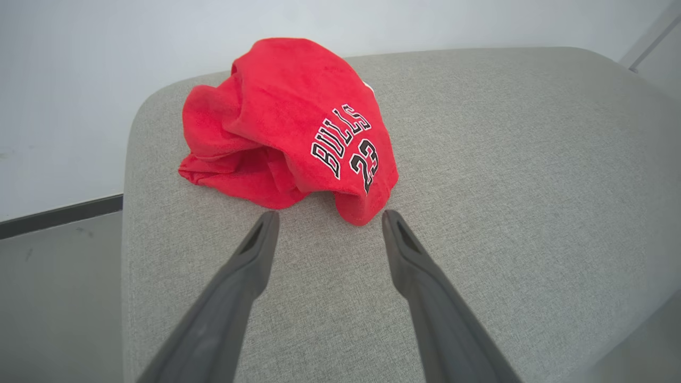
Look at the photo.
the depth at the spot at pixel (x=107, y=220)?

about 57.2 centimetres

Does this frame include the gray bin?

no

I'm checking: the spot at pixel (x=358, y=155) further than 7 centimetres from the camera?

yes

